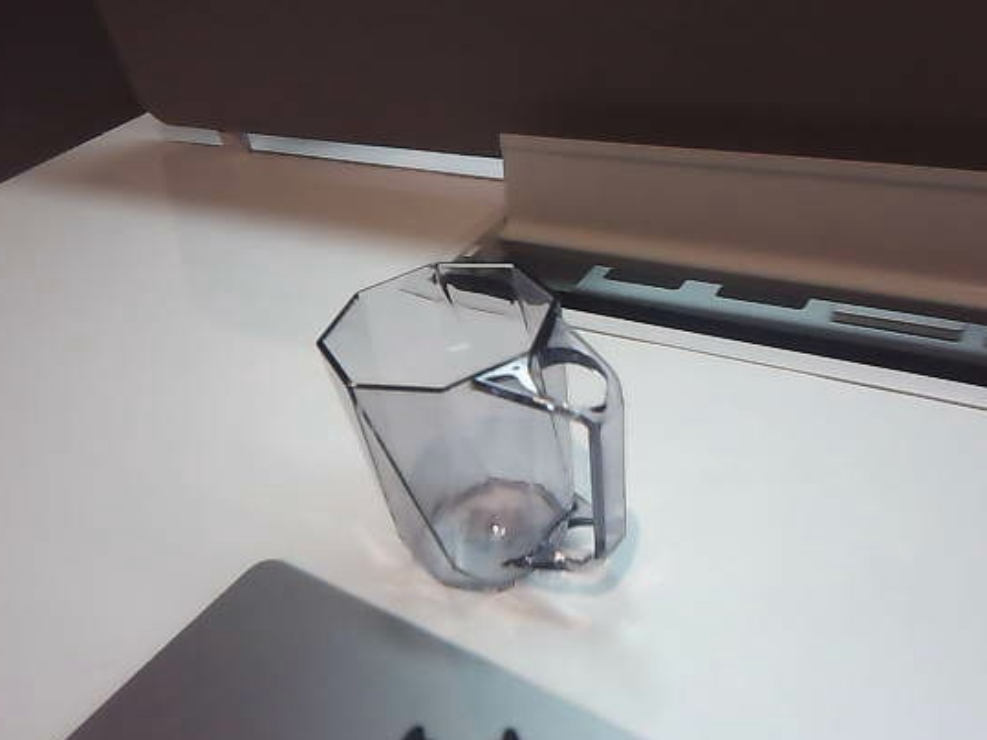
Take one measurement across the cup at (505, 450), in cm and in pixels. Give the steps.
Physical size ≈ 12.4 cm
Edges: (426, 266), (557, 570)
Apparent size = √((557 - 426)² + (570 - 266)²) = 331 px
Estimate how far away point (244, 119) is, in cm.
71.0
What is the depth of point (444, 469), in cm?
26.9
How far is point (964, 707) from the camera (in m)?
0.26
